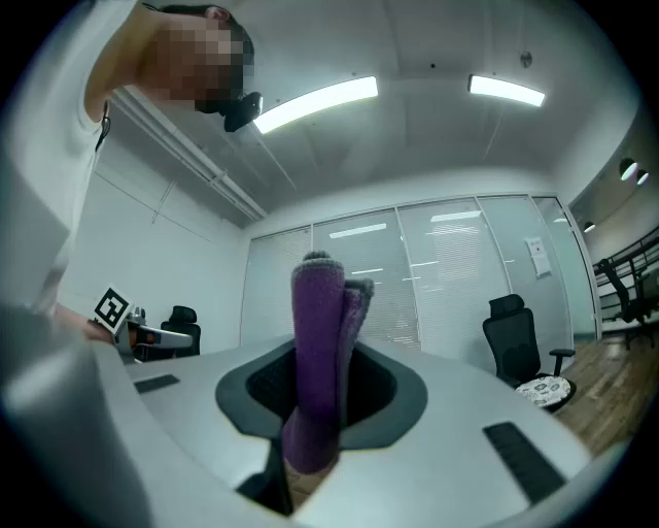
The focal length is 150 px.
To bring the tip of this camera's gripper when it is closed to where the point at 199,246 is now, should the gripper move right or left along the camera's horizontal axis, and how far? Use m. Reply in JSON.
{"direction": "left", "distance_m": 1.675}

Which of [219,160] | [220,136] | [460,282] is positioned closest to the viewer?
[460,282]

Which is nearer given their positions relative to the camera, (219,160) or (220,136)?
(220,136)

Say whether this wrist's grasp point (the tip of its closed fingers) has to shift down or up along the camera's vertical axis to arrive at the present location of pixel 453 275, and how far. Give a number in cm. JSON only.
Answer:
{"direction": "down", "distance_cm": 10.8}

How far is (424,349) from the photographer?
1.176m

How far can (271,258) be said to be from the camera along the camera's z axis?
2.081 m

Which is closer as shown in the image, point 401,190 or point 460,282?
point 460,282

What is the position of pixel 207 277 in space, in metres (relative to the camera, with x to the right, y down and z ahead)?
(-1.566, 0.238, 1.732)

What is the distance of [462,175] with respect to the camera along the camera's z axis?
1.551m

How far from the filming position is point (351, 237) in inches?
70.96

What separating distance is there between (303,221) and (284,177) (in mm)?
1179

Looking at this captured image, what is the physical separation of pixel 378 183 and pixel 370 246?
950mm

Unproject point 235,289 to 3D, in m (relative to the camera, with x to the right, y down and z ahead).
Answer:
(-1.375, 0.442, 2.106)

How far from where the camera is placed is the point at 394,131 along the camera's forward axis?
1827mm

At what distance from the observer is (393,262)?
154.7 centimetres

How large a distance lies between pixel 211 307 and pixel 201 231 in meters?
1.032

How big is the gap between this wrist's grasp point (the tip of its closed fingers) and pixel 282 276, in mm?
1906

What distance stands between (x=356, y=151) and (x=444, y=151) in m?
1.399

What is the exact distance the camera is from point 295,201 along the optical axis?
7.489 feet

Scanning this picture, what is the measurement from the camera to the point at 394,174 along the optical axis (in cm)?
188.5

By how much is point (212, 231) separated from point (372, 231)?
2.196 meters

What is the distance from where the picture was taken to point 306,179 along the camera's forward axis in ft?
7.771

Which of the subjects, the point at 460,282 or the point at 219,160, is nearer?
the point at 460,282

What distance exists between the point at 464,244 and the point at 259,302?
2.530 m

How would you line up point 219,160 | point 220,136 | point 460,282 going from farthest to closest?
point 219,160 > point 220,136 > point 460,282

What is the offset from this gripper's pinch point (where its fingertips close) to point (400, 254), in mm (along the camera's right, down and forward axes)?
(781, -112, 1444)

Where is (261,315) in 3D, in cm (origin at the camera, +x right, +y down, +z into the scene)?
(-84.8, 71.0, 184.1)
